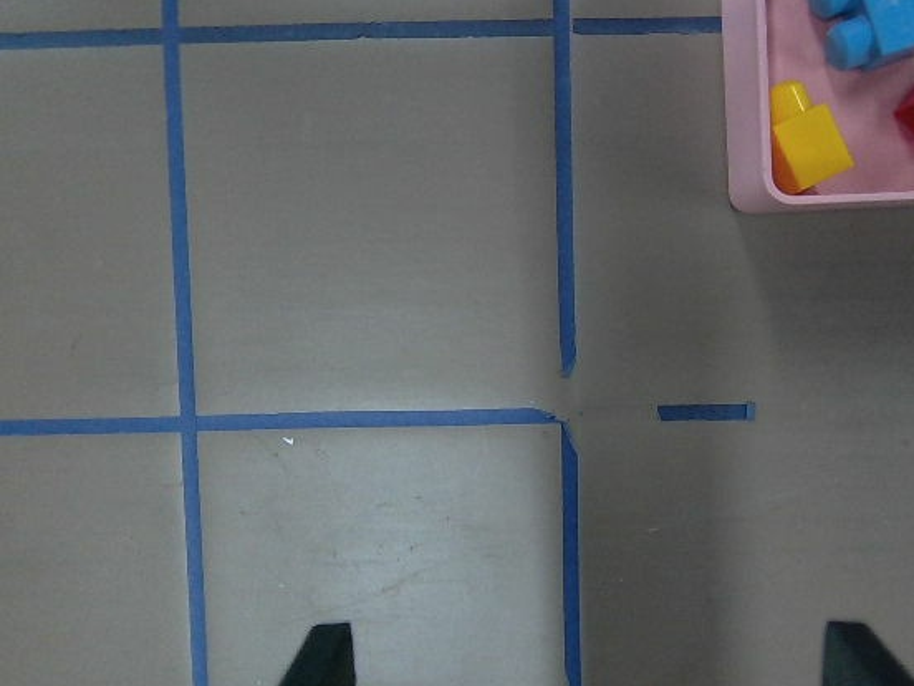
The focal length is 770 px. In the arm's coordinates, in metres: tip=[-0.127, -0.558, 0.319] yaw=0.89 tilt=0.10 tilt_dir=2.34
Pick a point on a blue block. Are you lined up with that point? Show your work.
Blue block: pixel (885, 4)
Going straight down, the gripper lands at: (552, 444)
Offset right in the picture ≈ 0.192 m
Offset up in the picture ≈ 0.252 m
Picture right, in the arm's axes = (cos(yaw), sin(yaw)) = (cos(0.89), sin(0.89)) = (0.629, 0.777)
Picture up, in the arm's axes = (-sin(yaw), cos(yaw)) = (-0.777, 0.629)
Move = offset right × picture right + offset up × picture up = 0.192 × (0.629, 0.777) + 0.252 × (-0.777, 0.629) = (-0.075, 0.308) m
Goal = tip + move = (-0.127, -0.558) + (-0.075, 0.308) = (-0.202, -0.250) m
Distance to move = √((-0.075)² + 0.308²) = 0.317 m
Lined up (within 0.02 m)? 0.317 ≥ 0.02, so no
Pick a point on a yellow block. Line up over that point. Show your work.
Yellow block: pixel (812, 153)
Going straight down, the gripper lands at: (552, 444)
Offset right in the picture ≈ 0.141 m
Offset up in the picture ≈ 0.163 m
Picture right, in the arm's axes = (cos(yaw), sin(yaw)) = (cos(0.89), sin(0.89)) = (0.629, 0.777)
Picture up, in the arm's axes = (-sin(yaw), cos(yaw)) = (-0.777, 0.629)
Move = offset right × picture right + offset up × picture up = 0.141 × (0.629, 0.777) + 0.163 × (-0.777, 0.629) = (-0.038, 0.212) m
Goal = tip + move = (-0.127, -0.558) + (-0.038, 0.212) = (-0.165, -0.346) m
Distance to move = √((-0.038)² + 0.212²) = 0.215 m
Lined up before moving (within 0.02 m)? 0.215 ≥ 0.02, so no
